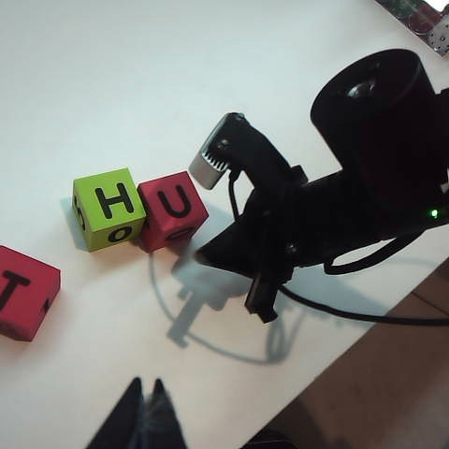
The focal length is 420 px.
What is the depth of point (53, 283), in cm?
33.2
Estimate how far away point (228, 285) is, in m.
0.420
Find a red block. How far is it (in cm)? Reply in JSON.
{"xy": [9, 299], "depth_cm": 31.6}
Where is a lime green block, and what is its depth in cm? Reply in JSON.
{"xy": [108, 205], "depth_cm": 36.7}
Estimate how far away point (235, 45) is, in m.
0.564
